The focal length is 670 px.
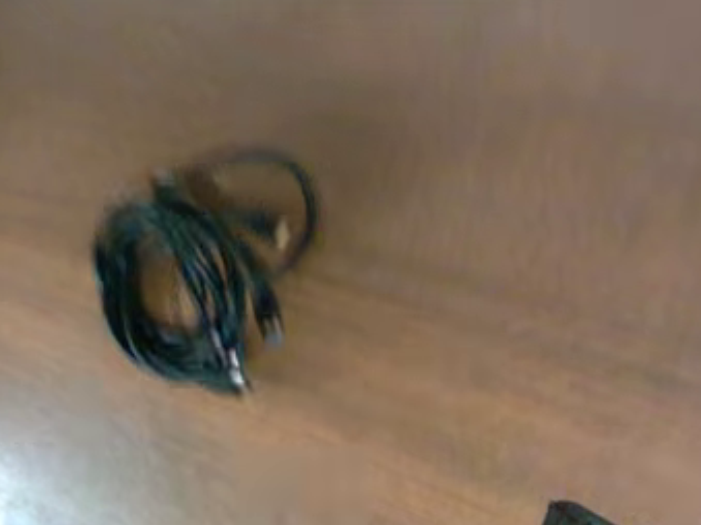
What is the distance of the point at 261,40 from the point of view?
492mm

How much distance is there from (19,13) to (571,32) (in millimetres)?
474

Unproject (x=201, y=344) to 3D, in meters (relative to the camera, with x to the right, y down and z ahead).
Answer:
(-0.091, 0.050, 0.402)

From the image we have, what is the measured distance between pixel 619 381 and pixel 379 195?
0.544 ft

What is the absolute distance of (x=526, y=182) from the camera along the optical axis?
401 millimetres

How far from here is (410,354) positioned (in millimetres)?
384

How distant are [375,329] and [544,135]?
14.6 cm

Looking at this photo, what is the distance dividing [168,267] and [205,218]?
0.05 meters

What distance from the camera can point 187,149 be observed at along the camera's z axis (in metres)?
0.48

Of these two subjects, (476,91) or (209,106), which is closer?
(476,91)

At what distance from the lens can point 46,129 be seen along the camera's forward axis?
20.79 inches

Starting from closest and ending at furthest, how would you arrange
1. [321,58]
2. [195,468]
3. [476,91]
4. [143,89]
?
1. [195,468]
2. [476,91]
3. [321,58]
4. [143,89]

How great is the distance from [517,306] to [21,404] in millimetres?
336

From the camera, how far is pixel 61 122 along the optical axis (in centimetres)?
52.5

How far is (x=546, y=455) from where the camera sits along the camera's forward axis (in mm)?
349

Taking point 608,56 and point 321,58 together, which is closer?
point 608,56

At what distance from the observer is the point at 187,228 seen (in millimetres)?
412

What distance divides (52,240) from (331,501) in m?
0.29

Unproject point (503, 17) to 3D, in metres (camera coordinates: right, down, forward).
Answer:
(0.091, -0.151, 0.442)

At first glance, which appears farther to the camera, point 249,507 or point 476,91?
point 476,91

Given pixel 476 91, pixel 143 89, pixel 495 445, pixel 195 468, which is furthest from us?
pixel 143 89

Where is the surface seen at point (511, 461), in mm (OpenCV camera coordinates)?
(79, 101, 352)

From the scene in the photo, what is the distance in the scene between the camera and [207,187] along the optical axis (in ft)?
1.51
